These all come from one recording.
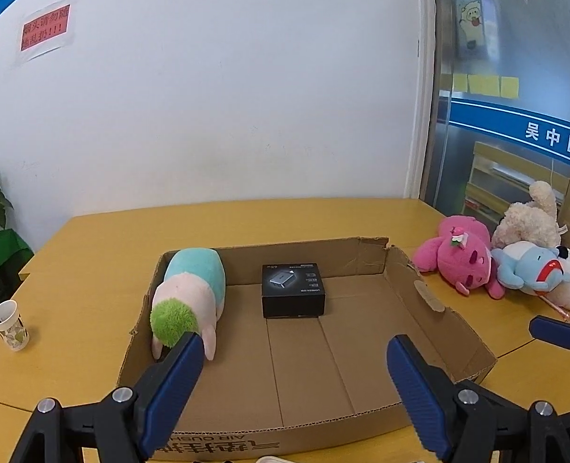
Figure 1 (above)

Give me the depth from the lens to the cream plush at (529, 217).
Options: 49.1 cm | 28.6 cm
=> 49.1 cm
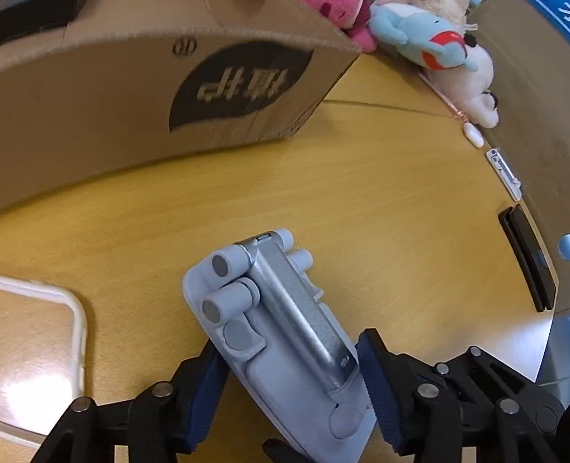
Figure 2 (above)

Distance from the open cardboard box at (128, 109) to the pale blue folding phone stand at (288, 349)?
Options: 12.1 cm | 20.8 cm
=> 12.1 cm
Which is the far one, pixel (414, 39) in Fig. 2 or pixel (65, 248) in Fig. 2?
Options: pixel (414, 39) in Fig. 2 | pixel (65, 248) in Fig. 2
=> pixel (414, 39) in Fig. 2
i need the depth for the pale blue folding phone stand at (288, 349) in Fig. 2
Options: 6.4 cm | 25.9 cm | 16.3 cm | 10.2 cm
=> 10.2 cm
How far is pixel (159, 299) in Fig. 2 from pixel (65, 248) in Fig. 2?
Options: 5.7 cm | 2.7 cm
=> 5.7 cm
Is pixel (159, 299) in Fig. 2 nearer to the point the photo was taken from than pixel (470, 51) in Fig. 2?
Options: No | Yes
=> Yes
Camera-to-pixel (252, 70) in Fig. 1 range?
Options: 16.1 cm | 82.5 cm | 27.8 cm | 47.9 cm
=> 82.5 cm
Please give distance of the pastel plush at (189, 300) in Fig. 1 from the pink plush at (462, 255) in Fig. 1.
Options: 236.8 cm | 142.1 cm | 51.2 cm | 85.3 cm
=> 51.2 cm
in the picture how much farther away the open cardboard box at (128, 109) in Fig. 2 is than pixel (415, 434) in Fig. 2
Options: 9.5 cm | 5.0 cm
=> 5.0 cm
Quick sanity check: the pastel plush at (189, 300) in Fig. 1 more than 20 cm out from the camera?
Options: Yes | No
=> Yes
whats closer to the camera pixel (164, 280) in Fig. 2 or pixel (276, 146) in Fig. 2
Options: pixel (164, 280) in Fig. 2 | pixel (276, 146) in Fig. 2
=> pixel (164, 280) in Fig. 2
